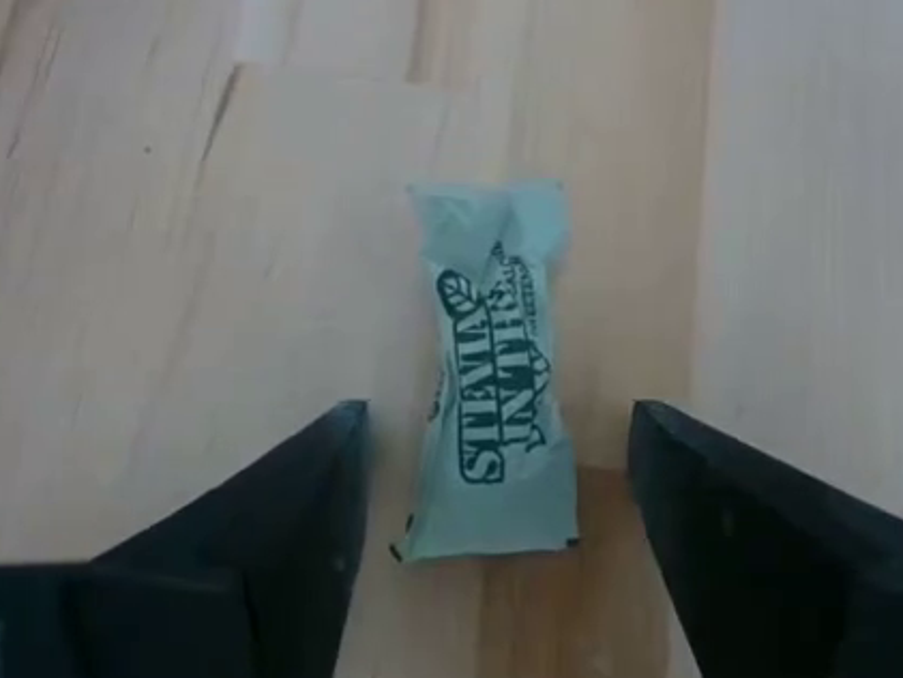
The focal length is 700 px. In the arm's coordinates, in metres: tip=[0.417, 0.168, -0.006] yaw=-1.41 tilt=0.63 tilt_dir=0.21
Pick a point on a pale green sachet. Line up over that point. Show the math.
Pale green sachet: pixel (498, 479)
Spot straight below the gripper: (508, 434)
Offset right in the picture ≈ -0.002 m
Offset up in the picture ≈ -0.008 m
Picture right, in the arm's axes = (cos(yaw), sin(yaw)) = (cos(-1.41), sin(-1.41)) = (0.160, -0.987)
Picture up, in the arm's axes = (-sin(yaw), cos(yaw)) = (0.987, 0.160)
Move = offset right × picture right + offset up × picture up = -0.002 × (0.160, -0.987) + (-0.008) × (0.987, 0.160) = (-0.008, 0.001) m
New position = tip + move = (0.417, 0.168) + (-0.008, 0.001) = (0.409, 0.169) m
Distance to move = √((-0.008)² + 0.001²) = 0.008 m
Lined up before the move (within 0.02 m)? 0.008 < 0.02, so yes
